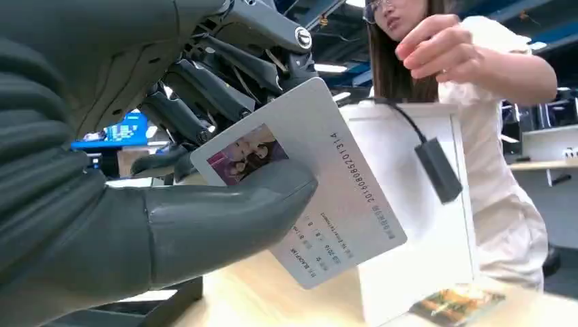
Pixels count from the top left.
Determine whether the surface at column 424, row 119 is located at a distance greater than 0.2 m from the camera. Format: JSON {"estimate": true}
